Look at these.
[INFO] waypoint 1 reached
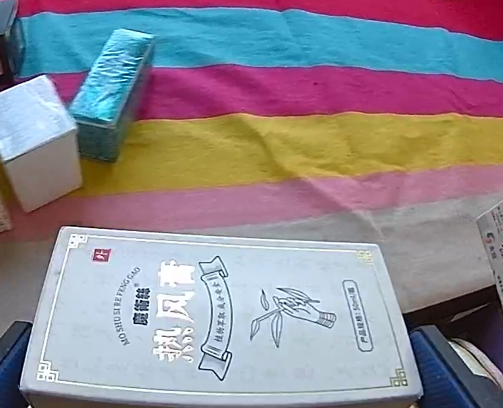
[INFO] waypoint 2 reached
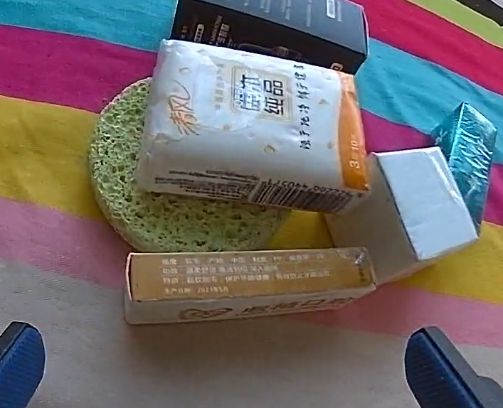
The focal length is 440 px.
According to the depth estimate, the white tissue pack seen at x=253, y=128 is 0.133 m from the camera.
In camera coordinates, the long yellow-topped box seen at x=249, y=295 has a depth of 0.126 m.
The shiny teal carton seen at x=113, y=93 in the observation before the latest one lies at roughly 0.197 m from the camera.
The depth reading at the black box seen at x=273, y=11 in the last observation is 0.169 m.
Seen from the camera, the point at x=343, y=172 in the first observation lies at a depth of 0.243 m.
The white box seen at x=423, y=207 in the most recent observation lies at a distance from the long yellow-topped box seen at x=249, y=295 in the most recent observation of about 0.066 m.
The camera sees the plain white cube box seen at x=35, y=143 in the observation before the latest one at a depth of 0.160 m.
